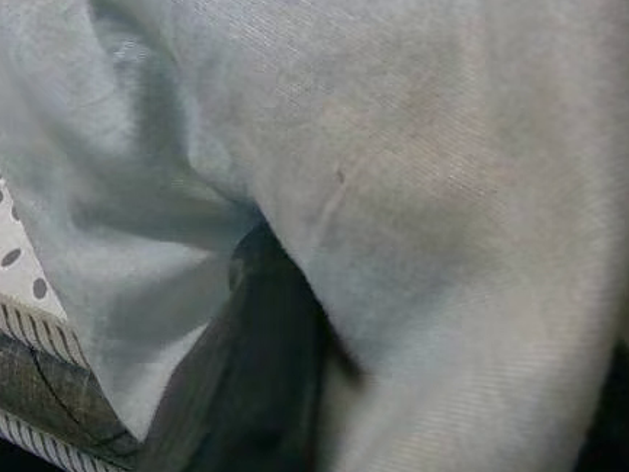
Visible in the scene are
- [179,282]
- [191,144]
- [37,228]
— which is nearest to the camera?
[191,144]

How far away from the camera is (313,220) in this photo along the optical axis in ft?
0.209

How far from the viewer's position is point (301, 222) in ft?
0.214

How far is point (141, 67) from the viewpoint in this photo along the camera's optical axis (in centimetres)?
8.3

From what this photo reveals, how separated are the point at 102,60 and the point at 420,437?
68 millimetres

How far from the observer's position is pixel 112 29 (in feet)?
0.276

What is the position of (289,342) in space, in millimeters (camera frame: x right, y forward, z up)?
(-2, 63, -11)

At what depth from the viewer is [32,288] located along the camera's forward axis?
22.9cm

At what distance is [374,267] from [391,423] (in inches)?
0.61

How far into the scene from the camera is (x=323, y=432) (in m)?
0.064

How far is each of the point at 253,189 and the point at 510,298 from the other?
0.035 meters

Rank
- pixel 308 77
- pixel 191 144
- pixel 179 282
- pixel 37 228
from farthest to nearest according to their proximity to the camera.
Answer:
pixel 37 228
pixel 179 282
pixel 191 144
pixel 308 77

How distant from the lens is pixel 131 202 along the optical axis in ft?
0.337

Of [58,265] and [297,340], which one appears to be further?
[58,265]

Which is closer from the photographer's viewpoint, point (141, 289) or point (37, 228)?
point (141, 289)

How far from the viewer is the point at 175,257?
10.7 cm

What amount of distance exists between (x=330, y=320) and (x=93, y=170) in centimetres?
5.6

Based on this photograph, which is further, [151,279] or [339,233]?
[151,279]

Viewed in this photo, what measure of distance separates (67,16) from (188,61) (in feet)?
0.100

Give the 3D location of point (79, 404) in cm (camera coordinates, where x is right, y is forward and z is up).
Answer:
(-8.2, 21.4, -5.9)

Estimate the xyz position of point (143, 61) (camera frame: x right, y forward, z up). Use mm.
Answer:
(-24, 83, 24)

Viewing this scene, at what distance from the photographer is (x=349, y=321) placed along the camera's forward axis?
0.065 m

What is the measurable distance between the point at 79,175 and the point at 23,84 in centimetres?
1.7
